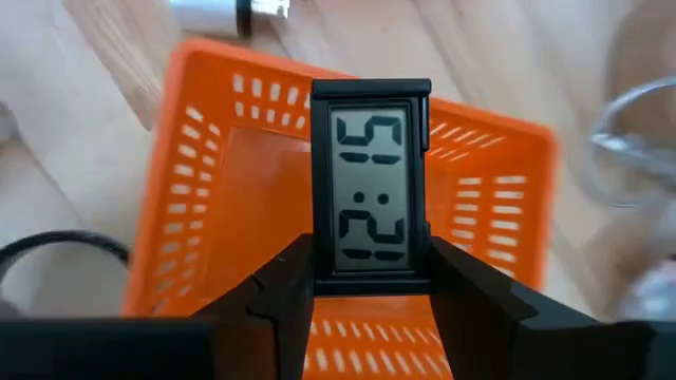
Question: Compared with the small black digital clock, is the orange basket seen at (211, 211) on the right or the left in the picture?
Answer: left

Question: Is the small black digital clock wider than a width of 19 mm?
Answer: Yes

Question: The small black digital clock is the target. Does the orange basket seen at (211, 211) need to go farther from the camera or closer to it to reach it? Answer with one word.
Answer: closer

